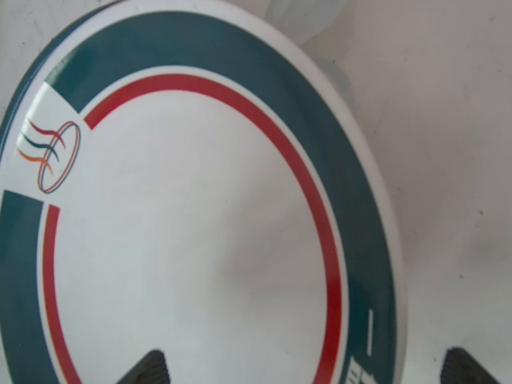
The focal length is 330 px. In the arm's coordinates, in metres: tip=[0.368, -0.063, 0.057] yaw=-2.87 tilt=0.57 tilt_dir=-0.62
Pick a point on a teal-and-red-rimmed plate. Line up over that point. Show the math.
Teal-and-red-rimmed plate: at (192, 222)
Going straight down, the gripper lands at: (320, 339)
Gap right in the picture ≈ -0.060 m
Gap up in the picture ≈ 0.031 m
Picture right, in the arm's axes = (cos(yaw), sin(yaw)) = (cos(-2.87), sin(-2.87)) = (-0.963, -0.268)
Picture up, in the arm's axes = (-sin(yaw), cos(yaw)) = (0.268, -0.963)
Move = gap right × picture right + gap up × picture up = -0.060 × (-0.963, -0.268) + 0.031 × (0.268, -0.963) = (0.066, -0.014) m
Goal = tip + move = (0.368, -0.063) + (0.066, -0.014) = (0.434, -0.077) m
Length of the move = √(0.066² + (-0.014)²) = 0.067 m
Lined up before moving (within 0.02 m)? 0.067 ≥ 0.02, so no
